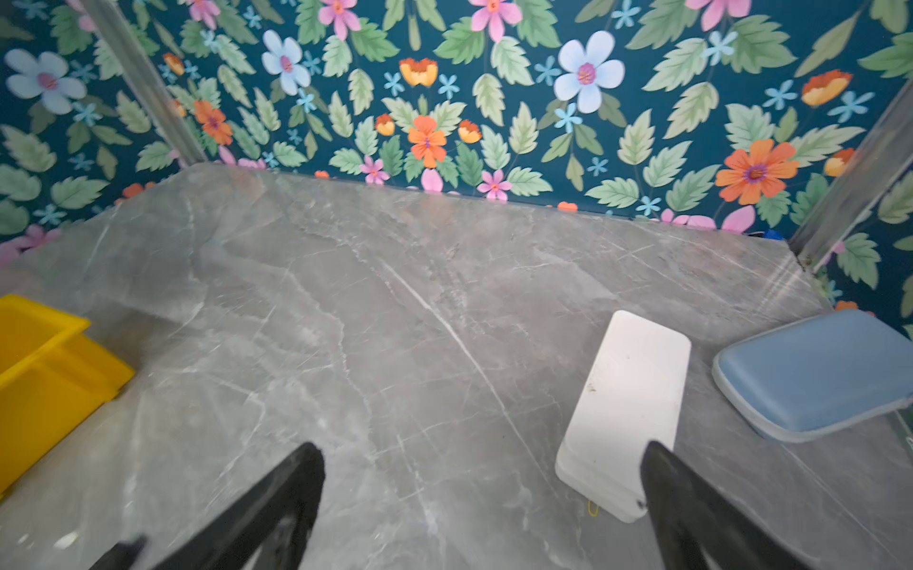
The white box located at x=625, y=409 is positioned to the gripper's right.
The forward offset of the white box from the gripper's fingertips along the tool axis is 11 cm.
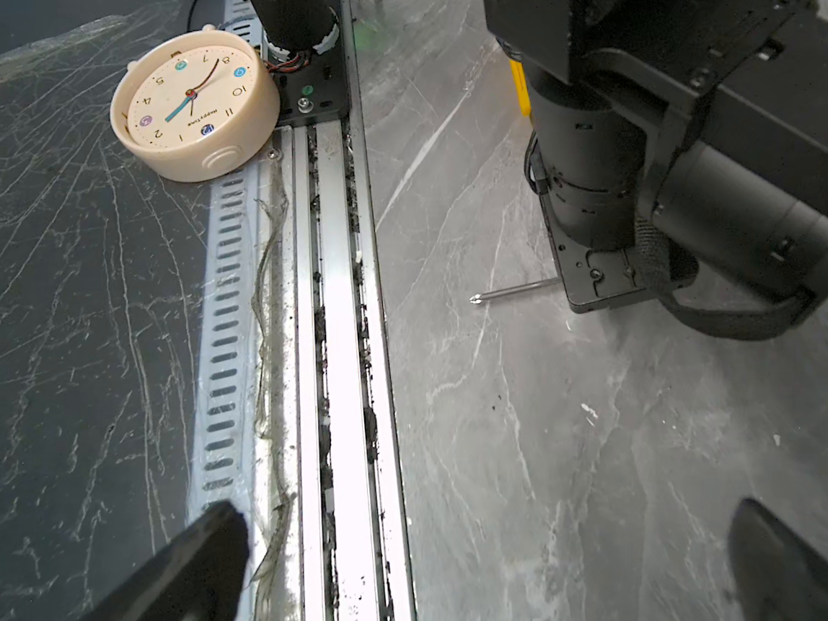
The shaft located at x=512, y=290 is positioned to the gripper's right.
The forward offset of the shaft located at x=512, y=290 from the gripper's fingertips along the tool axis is 24 cm.
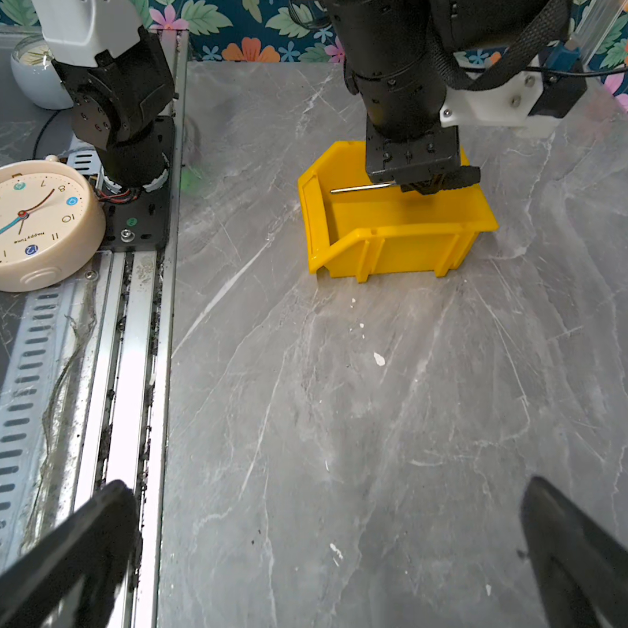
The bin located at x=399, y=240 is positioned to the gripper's right.
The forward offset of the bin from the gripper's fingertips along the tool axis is 27 cm.
